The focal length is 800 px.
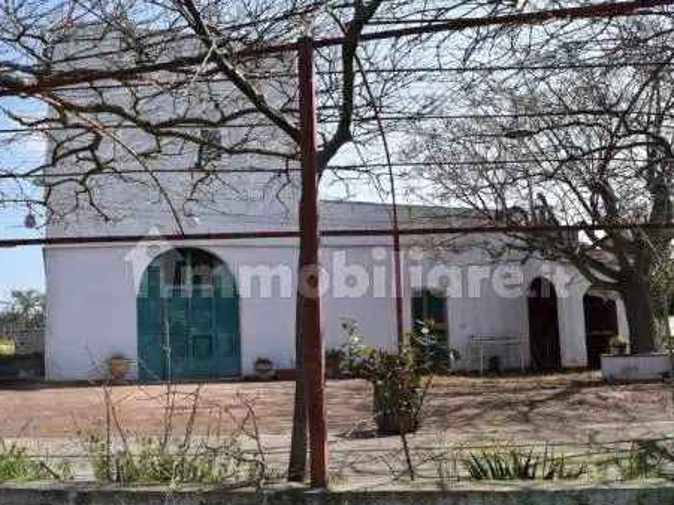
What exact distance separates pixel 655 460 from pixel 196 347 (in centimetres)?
1497

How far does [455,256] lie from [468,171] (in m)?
5.73

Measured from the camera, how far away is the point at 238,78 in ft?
14.5

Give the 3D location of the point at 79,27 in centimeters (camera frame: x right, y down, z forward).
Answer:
(-184, -161, 581)

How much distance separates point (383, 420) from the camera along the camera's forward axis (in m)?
7.70

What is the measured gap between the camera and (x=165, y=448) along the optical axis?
3.80 meters

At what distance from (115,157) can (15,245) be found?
1.24 meters

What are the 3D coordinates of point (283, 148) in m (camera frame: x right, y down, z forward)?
(-0.51, -0.99, 7.67)

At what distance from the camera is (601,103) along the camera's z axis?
26.6 ft

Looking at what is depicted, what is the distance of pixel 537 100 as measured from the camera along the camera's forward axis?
799 cm

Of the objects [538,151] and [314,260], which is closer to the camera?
[314,260]

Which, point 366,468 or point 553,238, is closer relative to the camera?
point 366,468

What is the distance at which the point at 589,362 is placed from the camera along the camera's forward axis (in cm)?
2073

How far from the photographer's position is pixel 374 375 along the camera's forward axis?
7.43 m

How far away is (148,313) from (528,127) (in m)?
11.2

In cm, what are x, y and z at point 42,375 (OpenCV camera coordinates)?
(-688, 288, 1882)

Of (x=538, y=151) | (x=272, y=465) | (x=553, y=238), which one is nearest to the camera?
(x=272, y=465)

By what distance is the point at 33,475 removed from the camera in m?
3.92

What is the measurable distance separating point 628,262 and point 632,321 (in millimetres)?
1271

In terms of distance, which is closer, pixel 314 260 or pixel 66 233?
pixel 314 260

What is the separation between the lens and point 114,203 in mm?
12396

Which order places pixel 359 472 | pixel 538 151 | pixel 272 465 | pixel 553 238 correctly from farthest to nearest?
pixel 553 238
pixel 538 151
pixel 272 465
pixel 359 472

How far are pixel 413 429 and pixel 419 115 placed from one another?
3.11m
